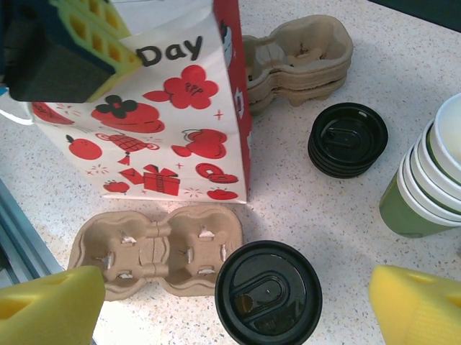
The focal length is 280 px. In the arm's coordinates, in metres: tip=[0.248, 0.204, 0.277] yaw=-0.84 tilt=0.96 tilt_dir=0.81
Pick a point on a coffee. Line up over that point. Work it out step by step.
Coffee: pixel (268, 293)
Spot straight below the gripper: (257, 306)
Error right in the image ≈ 0.009 m
Error up in the image ≈ 0.010 m
Image right, in the arm's axes = (cos(yaw), sin(yaw)) = (cos(-0.84), sin(-0.84)) = (0.667, -0.745)
Image up, in the arm's axes = (-sin(yaw), cos(yaw)) = (0.745, 0.667)
Move = error right · image right + error up · image up = 0.009 · (0.667, -0.745) + 0.010 · (0.745, 0.667) = (0.013, 0.000) m
Target = tip + move = (0.248, 0.204) + (0.013, 0.000) = (0.261, 0.204) m
Length of the move = √(0.013² + 0.000²) = 0.013 m
Already lined up (within 0.02 m)? 0.013 < 0.02, so yes
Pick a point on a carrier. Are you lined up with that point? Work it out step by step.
Carrier: pixel (155, 251)
Spot straight below the gripper: (257, 306)
Error right in the image ≈ -0.121 m
Error up in the image ≈ 0.066 m
Image right, in the arm's axes = (cos(yaw), sin(yaw)) = (cos(-0.84), sin(-0.84)) = (0.667, -0.745)
Image up, in the arm's axes = (-sin(yaw), cos(yaw)) = (0.745, 0.667)
Move = error right · image right + error up · image up = -0.121 · (0.667, -0.745) + 0.066 · (0.745, 0.667) = (-0.032, 0.134) m
Target = tip + move = (0.248, 0.204) + (-0.032, 0.134) = (0.216, 0.338) m
Length of the move = √((-0.032)² + 0.134²) = 0.138 m
Lined up (within 0.02 m)? 0.138 ≥ 0.02, so no
